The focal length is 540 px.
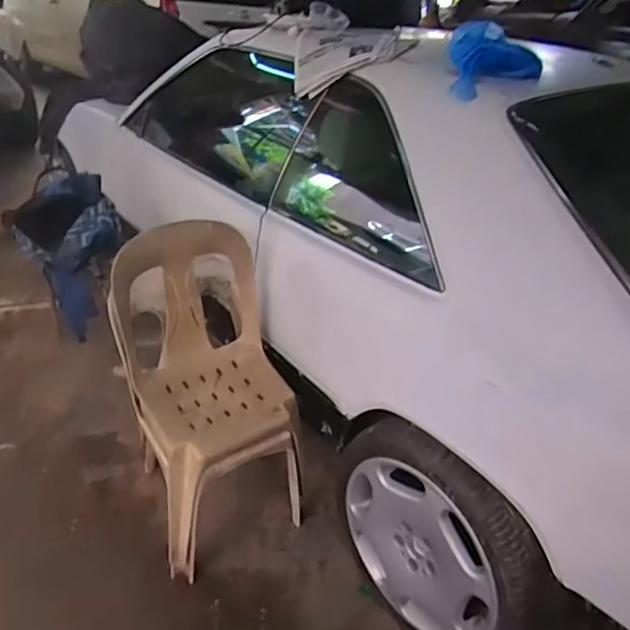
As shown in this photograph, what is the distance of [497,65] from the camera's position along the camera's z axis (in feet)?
4.09

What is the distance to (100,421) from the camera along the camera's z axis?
208.4 cm

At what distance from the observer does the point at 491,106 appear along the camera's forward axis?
46.05 inches

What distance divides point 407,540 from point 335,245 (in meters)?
0.79

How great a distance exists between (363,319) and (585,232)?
1.775 feet

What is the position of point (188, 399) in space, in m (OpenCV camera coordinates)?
(-0.347, 0.233, 1.490)

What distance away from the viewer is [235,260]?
1.46 m

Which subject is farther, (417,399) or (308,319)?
(308,319)

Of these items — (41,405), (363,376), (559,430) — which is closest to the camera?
(559,430)

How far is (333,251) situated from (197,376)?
0.53m

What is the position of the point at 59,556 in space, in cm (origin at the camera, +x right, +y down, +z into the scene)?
(-76.8, 72.5, 163.3)

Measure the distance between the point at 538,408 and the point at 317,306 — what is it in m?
0.62

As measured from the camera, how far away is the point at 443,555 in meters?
1.30

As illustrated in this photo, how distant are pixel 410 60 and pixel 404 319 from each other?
0.67 m

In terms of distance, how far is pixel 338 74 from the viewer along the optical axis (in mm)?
1455

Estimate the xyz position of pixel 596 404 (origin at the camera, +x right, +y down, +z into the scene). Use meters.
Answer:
(0.536, 0.170, 1.035)

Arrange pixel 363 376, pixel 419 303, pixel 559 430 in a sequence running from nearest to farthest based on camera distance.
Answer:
pixel 559 430 → pixel 419 303 → pixel 363 376

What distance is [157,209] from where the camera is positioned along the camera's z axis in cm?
214.0

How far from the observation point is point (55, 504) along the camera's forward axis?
1.76 meters

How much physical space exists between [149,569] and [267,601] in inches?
14.10

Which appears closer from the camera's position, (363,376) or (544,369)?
(544,369)

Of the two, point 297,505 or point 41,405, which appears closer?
point 297,505

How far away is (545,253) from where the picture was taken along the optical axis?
1.07 metres
